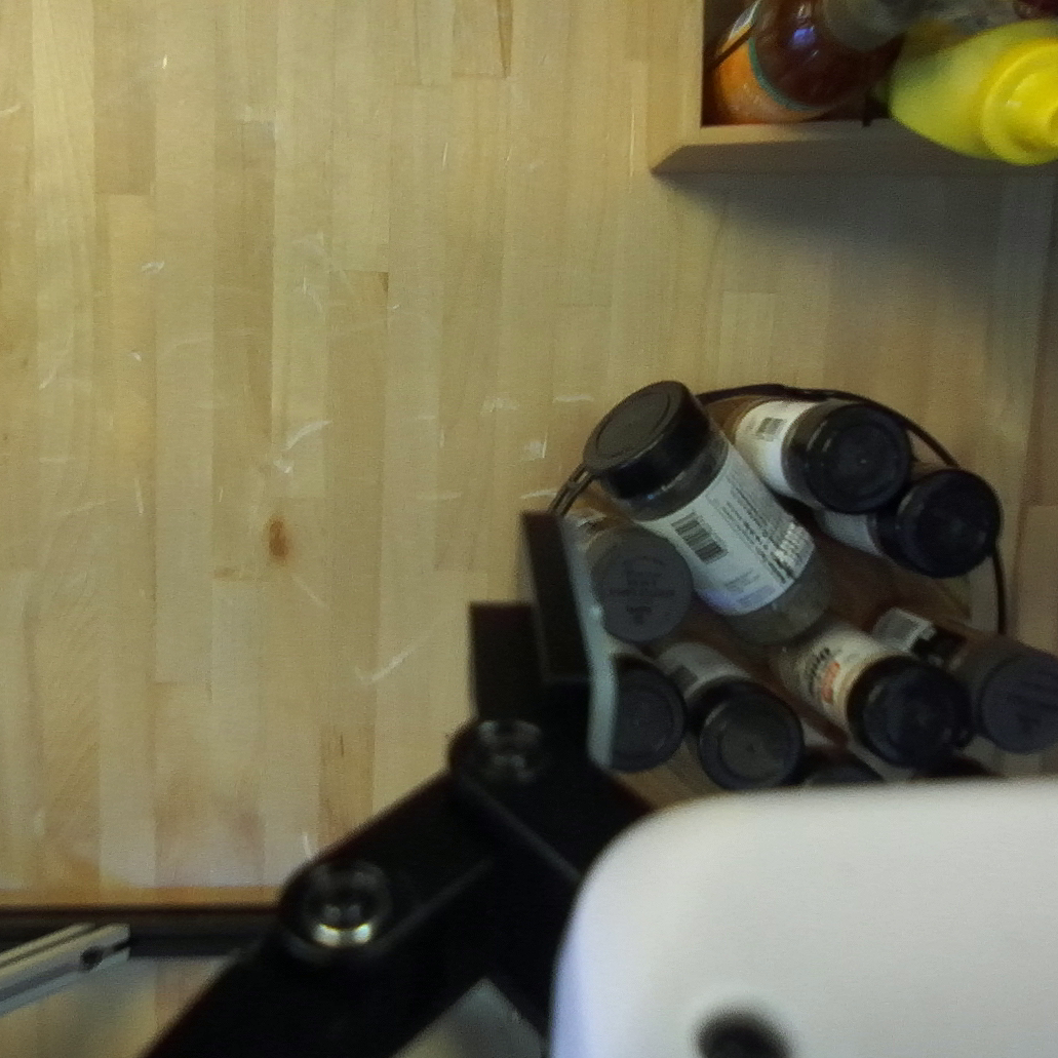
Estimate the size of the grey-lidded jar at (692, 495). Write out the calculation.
Actual size ≈ 13.2 cm
Edge pixels: (617, 405), (804, 630)
Size in the image = √((804 − 617)² + (630 − 405)²) = 293 px
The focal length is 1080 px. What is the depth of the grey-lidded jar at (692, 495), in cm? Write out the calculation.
Depth = focal length × actual size ÷ size in the image = 1080 × 13.2 ÷ 293 = 48.7 cm
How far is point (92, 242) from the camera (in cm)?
52.0
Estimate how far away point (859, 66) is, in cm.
41.1
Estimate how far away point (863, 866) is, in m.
0.074
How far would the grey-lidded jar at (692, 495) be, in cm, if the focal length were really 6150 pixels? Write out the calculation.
Depth = focal length × actual size ÷ size in the image = 6150 × 13.2 ÷ 293 = 277.1 cm
